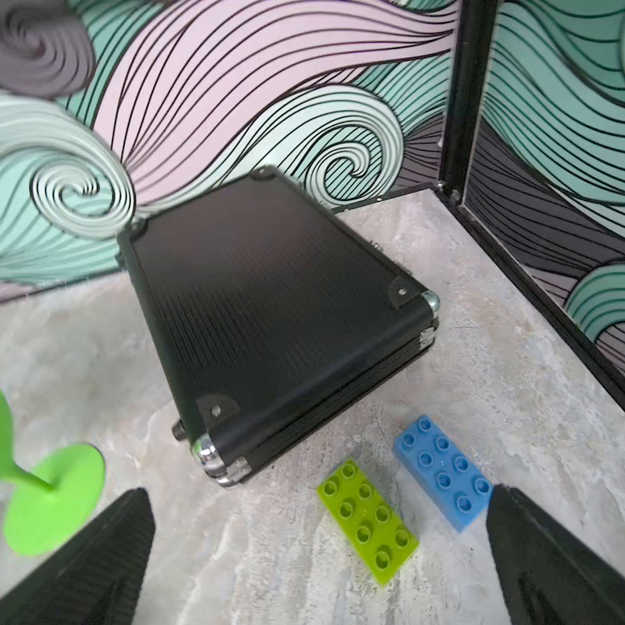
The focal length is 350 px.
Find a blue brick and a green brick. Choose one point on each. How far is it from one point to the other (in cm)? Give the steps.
Blue brick: at (442, 472), depth ≈ 23.6 cm
Green brick: at (370, 522), depth ≈ 22.2 cm
Difference across the image ≈ 5.6 cm
Depth difference = 23.6 − 22.2 = 1.4 cm
Straight-line distance = √(difference across the image² + depth difference²) = √(5.6² + 1.4²) = 5.8 cm
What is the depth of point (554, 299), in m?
0.401
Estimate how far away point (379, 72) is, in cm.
42.5
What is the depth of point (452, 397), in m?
0.289
